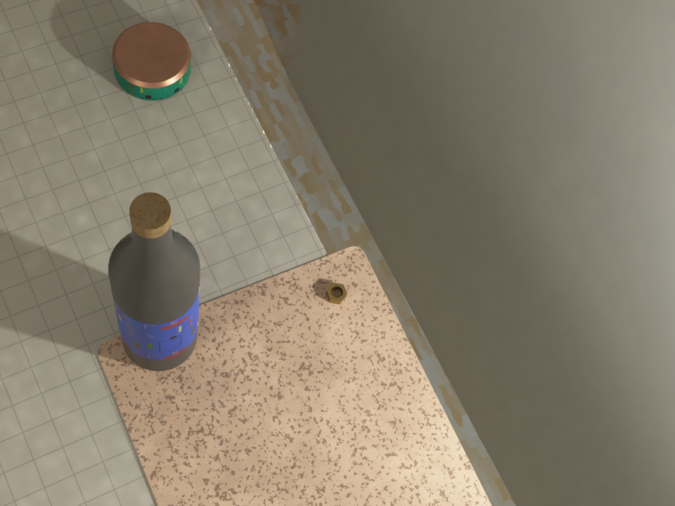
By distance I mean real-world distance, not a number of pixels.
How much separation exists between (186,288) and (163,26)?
0.402m

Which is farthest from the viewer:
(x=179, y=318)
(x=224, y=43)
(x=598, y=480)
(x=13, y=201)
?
(x=224, y=43)

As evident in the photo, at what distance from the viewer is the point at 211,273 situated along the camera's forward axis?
1045mm

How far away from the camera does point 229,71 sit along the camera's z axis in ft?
3.740

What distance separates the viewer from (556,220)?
133.0cm

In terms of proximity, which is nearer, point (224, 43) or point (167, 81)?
point (167, 81)

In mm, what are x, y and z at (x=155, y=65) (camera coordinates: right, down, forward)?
(-197, -203, 1089)

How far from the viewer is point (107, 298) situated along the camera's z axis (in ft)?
3.343

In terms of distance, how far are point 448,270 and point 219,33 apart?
797 millimetres

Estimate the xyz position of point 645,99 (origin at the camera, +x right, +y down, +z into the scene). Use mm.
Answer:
(327, -163, 1064)

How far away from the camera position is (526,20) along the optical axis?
121.5 cm

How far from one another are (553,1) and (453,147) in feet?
1.332

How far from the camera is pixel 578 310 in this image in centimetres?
136.8

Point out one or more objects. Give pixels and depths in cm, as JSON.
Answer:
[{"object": "can", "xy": [151, 61], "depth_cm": 109.0}, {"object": "nut", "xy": [339, 288], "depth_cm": 105.1}]

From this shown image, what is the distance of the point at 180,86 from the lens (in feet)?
3.632

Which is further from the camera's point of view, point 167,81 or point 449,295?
point 449,295

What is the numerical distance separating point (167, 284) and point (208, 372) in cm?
21.5

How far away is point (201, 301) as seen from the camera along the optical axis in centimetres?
103.2
